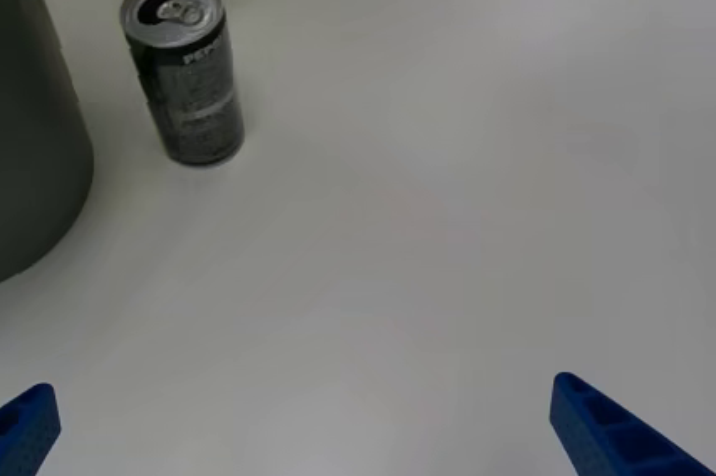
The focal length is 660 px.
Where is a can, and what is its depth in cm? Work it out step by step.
Location: (180, 47)
Edges: (141, 84), (232, 55)
Apparent size = sqrt((232 - 141)^2 + (84 - 55)^2) = 96 px
True size ≈ 5.1 cm
Distance from the camera = focal length * true size / apparent size = 660 * 5.1 / 96 = 35.1 cm
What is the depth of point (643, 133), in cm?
41.1
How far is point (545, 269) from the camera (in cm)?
36.4
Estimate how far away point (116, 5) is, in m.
0.481
